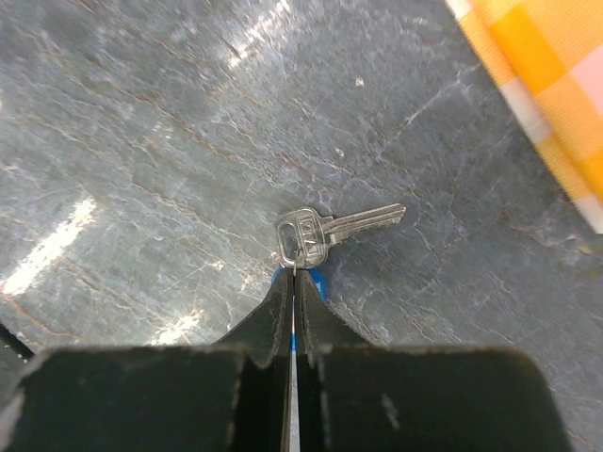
(1) Is distance camera to the surface at <492, 215> smaller than 0.3 metres? Write 1 for yes and 0 for no.
Solution: 1
(2) Are the camera and the surface at <452, 123> less than 0.3 metres apart? Write 1 for yes and 0 for no.
Solution: 1
(3) Quick one: the surface at <398, 404> nearer the lens than the surface at <541, 107>? Write 1 for yes and 0 for no.
Solution: 1
